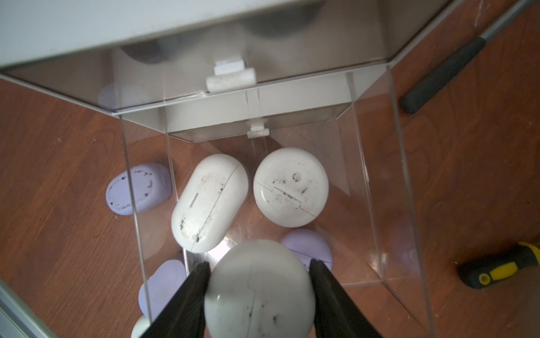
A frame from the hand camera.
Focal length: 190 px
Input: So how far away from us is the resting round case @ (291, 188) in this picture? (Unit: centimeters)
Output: 12.0 cm
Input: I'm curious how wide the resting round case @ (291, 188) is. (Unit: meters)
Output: 0.048 m
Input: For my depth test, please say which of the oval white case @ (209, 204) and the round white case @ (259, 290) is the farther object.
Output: The oval white case
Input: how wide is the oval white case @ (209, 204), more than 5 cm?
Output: No
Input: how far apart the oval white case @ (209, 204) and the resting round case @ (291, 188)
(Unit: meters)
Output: 0.053 m
